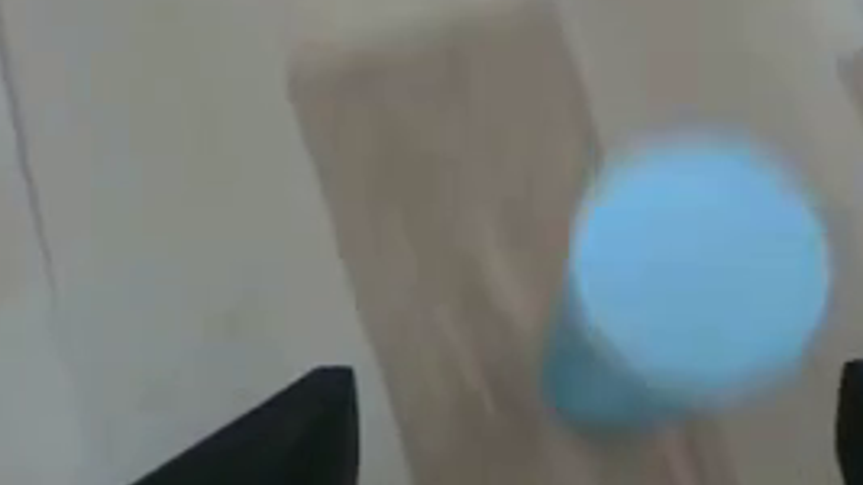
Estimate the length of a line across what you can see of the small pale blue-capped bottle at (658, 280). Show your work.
Physical span ≈ 2.6 cm
Endpoints: (570, 261), (822, 317)
Apparent span = √((822 − 570)² + (317 − 261)²) = 258 px
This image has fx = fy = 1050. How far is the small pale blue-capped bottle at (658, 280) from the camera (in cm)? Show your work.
Depth = focal length × physical span / apparent span = 1050 × 2.6 / 258 = 10.6 cm
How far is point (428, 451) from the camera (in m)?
0.159
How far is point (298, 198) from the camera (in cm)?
17.0
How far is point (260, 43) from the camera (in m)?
0.178
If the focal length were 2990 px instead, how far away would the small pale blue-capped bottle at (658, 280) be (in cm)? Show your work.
Depth = focal length × physical span / apparent span = 2990 × 2.6 / 258 = 30.1 cm
